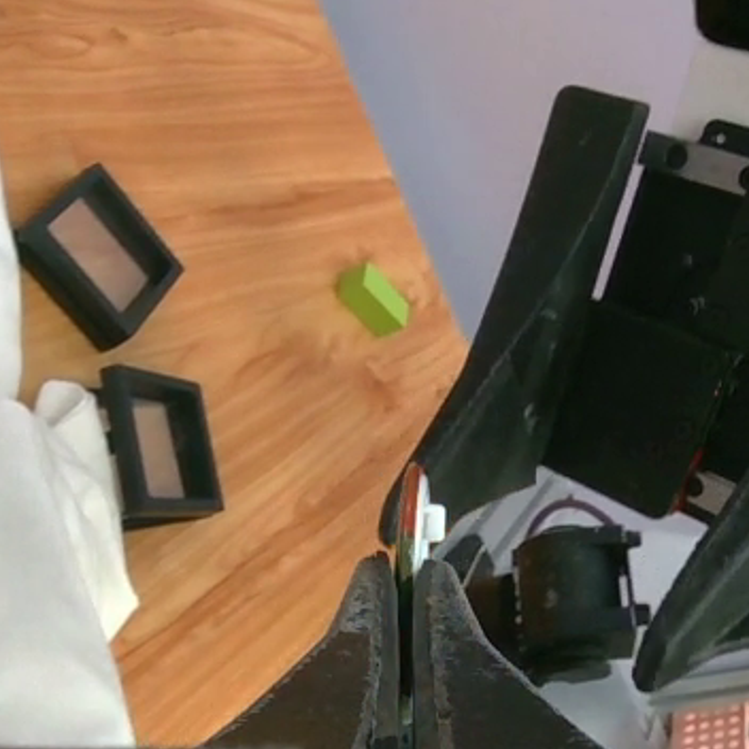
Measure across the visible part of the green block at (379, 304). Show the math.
Physical span ~ 5.6 cm
Opposite edges: (345, 271), (401, 326)
Span in pixels = sqrt((401 - 345)**2 + (326 - 271)**2) = 78 px
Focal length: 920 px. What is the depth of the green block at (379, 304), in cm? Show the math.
Depth = focal length * physical span / span in pixels = 920 * 5.6 / 78 = 66.1 cm
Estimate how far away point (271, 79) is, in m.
0.653
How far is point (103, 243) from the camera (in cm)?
46.3
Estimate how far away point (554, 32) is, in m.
0.747
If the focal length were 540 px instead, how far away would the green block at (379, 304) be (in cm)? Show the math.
Depth = focal length * physical span / span in pixels = 540 * 5.6 / 78 = 38.8 cm
